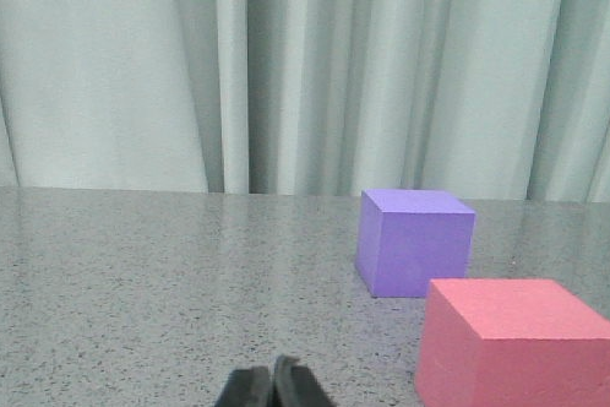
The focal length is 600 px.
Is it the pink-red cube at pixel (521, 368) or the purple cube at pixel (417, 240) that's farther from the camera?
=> The purple cube
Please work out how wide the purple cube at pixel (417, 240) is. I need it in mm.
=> 80 mm
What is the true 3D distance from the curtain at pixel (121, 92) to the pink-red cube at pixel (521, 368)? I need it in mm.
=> 500 mm
